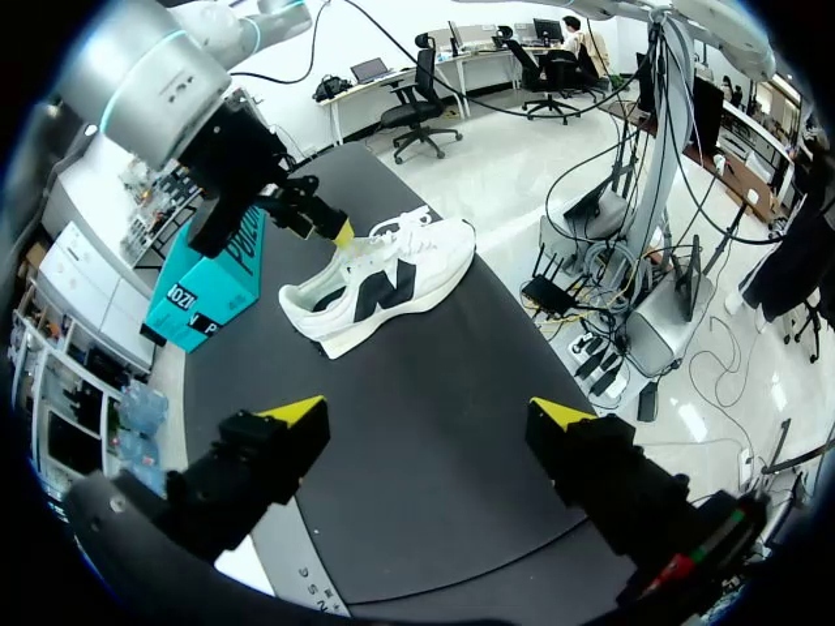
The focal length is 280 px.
Would choosing the teal shoebox be an error if the request was for whichever of the teal shoebox and the shoe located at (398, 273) is further left in the image?
No
If the teal shoebox were nudged slightly leftward in the image, would it get farther sideways from the shoe?
Yes
